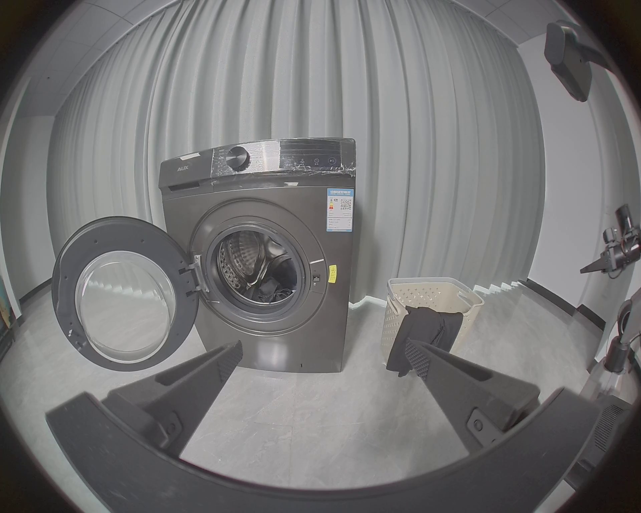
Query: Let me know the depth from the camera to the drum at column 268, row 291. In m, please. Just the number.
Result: 0.732
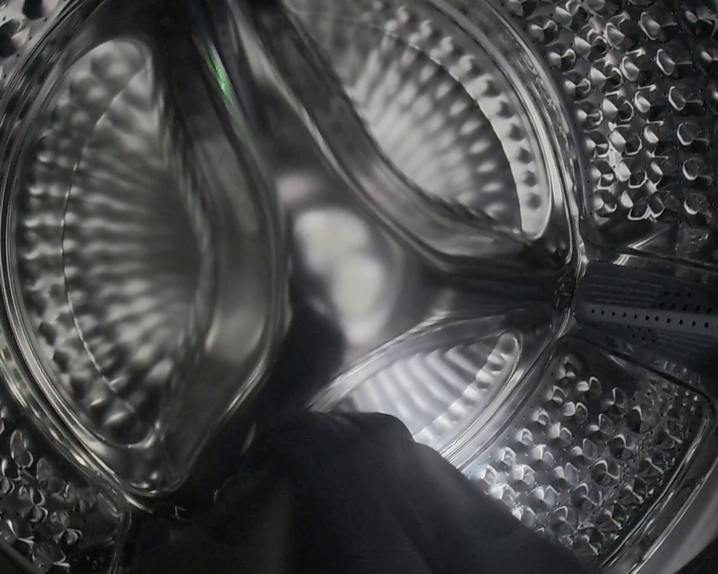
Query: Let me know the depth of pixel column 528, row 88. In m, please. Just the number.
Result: 0.194
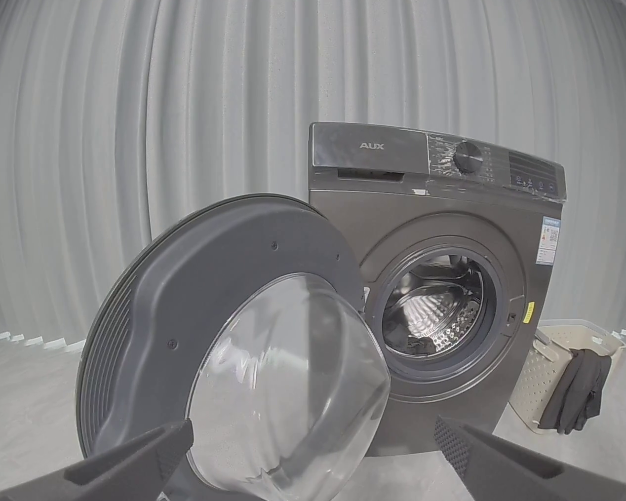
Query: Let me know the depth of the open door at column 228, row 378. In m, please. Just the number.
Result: 0.194
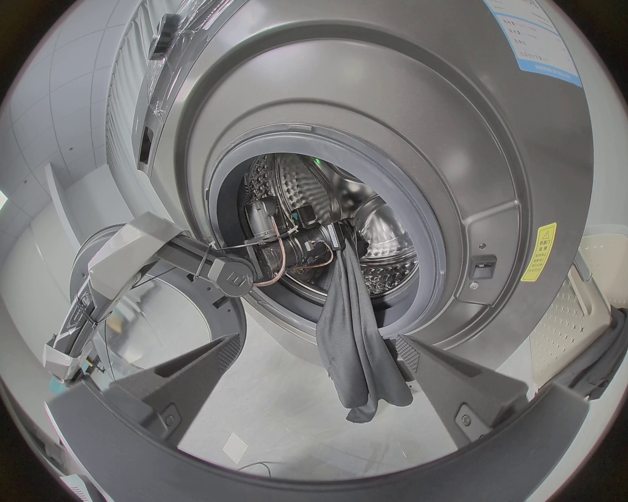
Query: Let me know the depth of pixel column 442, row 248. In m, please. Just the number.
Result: 0.112
